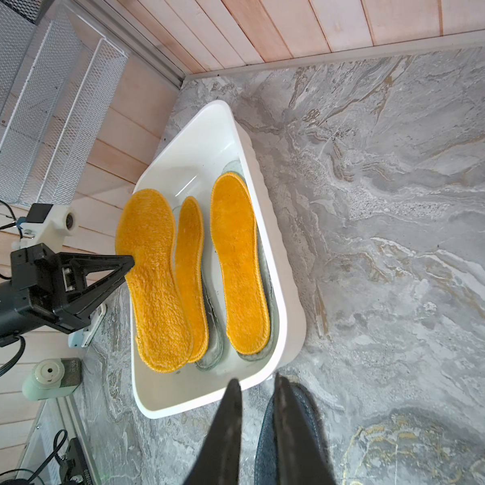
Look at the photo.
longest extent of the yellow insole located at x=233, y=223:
9 in
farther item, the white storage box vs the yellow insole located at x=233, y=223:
the white storage box
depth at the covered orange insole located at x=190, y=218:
17 in
